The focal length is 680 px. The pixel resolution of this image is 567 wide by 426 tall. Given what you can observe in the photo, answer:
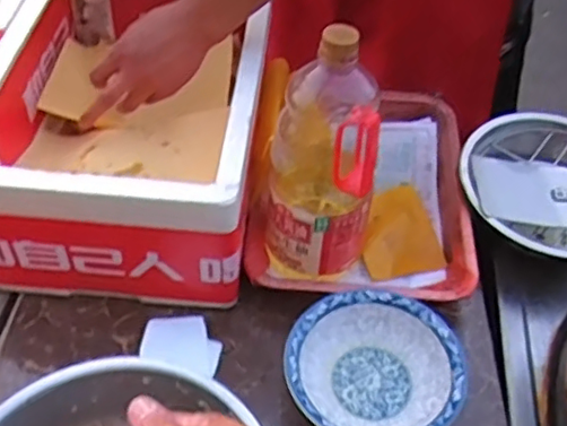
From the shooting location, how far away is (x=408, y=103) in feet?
3.137

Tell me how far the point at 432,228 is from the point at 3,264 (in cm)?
48.9

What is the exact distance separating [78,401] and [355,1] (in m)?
0.709

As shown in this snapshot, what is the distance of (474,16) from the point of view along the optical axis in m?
0.997

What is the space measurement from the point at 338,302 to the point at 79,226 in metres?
0.273

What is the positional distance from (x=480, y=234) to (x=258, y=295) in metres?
0.282

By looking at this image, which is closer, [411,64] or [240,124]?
[240,124]

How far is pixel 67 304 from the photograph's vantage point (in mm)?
757

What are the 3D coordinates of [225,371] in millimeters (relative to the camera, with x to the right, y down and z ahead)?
(-61, 165, 707)

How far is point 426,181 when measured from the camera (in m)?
0.888

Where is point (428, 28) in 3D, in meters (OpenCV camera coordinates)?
(0.220, -0.278, 1.025)

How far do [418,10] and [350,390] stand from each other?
0.595 m

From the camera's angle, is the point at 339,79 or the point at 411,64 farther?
the point at 411,64

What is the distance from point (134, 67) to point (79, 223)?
0.202 meters

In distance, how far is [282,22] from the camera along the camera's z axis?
1141 millimetres

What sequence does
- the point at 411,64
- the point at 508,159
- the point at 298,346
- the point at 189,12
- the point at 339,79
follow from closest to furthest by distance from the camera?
the point at 339,79 → the point at 298,346 → the point at 189,12 → the point at 508,159 → the point at 411,64

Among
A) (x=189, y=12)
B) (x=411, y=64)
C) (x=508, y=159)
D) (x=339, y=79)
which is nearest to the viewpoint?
(x=339, y=79)

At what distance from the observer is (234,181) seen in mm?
638

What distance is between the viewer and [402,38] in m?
1.052

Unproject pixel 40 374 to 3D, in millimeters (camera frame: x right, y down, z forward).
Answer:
(-245, 163, 687)

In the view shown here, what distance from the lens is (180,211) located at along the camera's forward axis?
0.650 metres

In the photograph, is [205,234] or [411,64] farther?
[411,64]

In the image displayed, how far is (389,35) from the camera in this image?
1.057m
